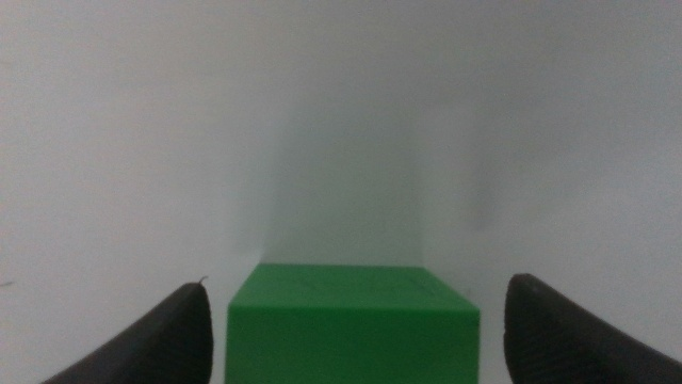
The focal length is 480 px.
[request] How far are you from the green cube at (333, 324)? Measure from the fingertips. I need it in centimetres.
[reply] 1.5
